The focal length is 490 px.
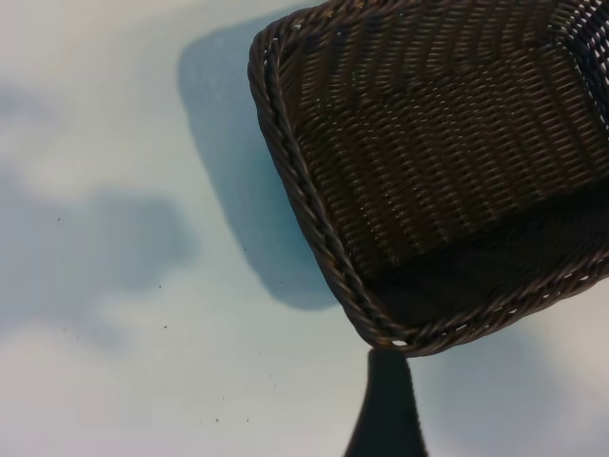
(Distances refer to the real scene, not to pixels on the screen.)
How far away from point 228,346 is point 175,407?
5.1 cm

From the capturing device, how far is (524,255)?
0.333 m

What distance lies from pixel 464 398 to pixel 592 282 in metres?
0.132

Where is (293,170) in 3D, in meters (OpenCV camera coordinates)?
(-0.010, -0.026, 0.282)

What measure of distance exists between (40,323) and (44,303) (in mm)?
13

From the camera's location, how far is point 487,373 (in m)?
0.377

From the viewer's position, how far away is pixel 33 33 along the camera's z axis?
36.3 cm

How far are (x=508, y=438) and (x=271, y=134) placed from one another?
284 millimetres

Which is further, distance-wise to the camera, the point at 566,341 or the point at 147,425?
the point at 566,341

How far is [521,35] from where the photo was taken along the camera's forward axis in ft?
1.383

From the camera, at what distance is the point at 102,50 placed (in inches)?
14.59

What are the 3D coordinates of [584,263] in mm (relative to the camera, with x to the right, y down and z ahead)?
(164, 28, 297)

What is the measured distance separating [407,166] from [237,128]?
0.444 feet

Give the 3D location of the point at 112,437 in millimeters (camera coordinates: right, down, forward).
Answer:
(-124, 140, 313)

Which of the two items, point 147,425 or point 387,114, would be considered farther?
point 387,114

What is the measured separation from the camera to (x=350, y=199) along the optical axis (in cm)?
37.1

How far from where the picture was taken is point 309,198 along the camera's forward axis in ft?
0.927

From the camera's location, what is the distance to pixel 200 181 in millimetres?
364

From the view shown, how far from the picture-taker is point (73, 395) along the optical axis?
31.4 cm

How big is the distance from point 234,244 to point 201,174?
0.189 ft

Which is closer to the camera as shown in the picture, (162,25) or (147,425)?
(147,425)
